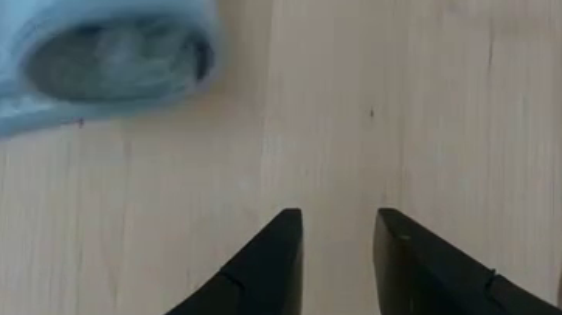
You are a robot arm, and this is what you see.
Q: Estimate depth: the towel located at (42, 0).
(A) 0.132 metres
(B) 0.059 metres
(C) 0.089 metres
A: A
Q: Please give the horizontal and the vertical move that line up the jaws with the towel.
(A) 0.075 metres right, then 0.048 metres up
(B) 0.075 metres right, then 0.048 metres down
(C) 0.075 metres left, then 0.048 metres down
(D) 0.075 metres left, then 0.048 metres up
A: D
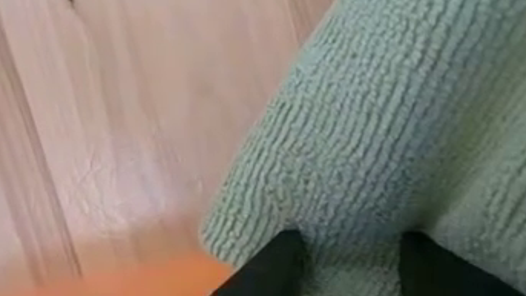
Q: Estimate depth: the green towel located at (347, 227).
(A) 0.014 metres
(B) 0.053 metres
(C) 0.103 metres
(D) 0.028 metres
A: C
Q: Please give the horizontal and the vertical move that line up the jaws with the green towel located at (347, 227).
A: 0.004 metres left, then 0.009 metres up
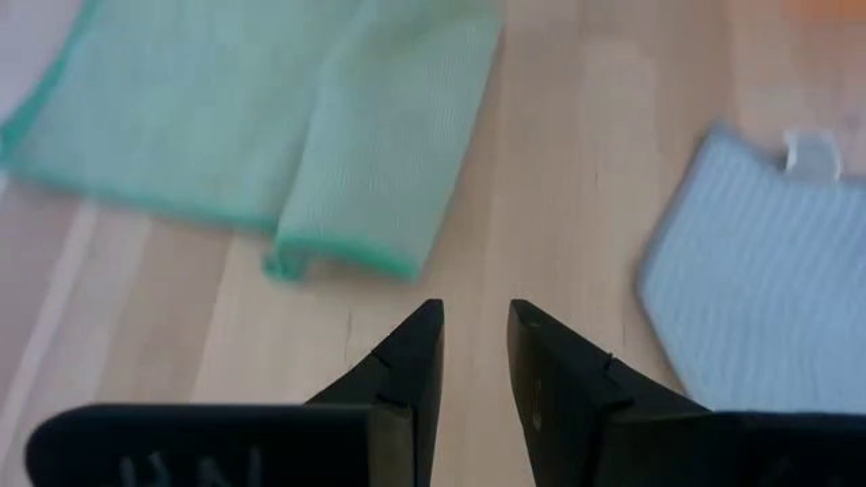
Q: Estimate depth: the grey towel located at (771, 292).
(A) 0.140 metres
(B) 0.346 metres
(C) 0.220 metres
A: C
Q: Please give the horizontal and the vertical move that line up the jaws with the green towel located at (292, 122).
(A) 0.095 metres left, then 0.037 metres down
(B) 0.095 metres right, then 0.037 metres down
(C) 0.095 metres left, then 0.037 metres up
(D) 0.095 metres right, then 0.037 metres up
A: C
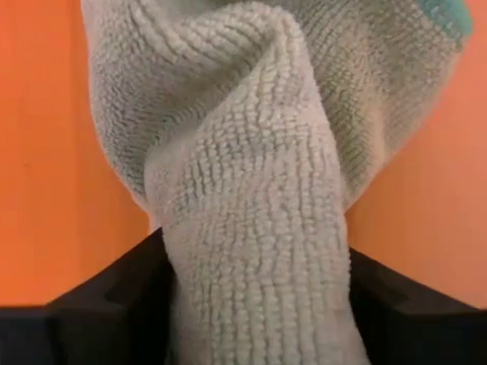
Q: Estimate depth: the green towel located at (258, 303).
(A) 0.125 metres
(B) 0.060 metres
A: B
